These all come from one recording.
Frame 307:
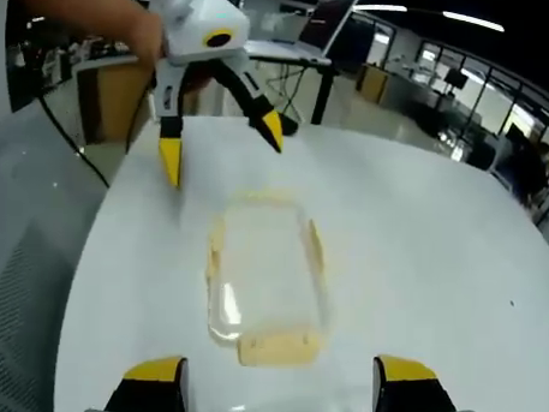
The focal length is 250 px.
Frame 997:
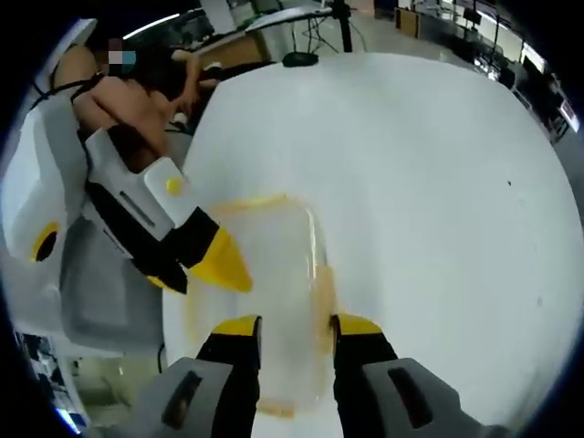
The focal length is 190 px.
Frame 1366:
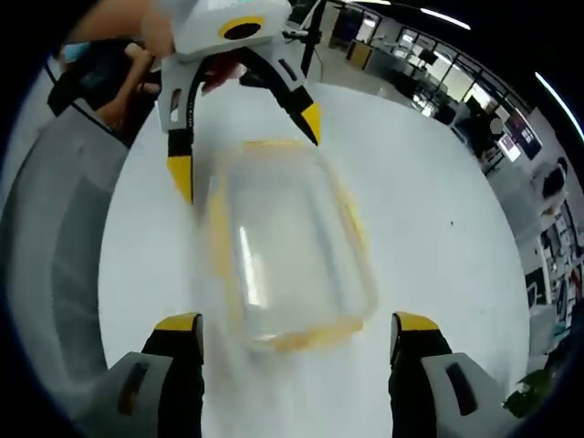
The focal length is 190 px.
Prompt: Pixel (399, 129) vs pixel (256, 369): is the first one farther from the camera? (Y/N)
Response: Y

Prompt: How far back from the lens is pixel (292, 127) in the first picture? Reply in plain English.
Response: It's 49.4 cm away.

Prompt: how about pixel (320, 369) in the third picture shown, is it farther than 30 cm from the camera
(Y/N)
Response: N

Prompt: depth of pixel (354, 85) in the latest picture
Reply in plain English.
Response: Roughly 234.5 cm from the viewpoint.

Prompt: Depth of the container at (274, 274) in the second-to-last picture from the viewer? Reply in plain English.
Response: About 20.7 cm from the camera.

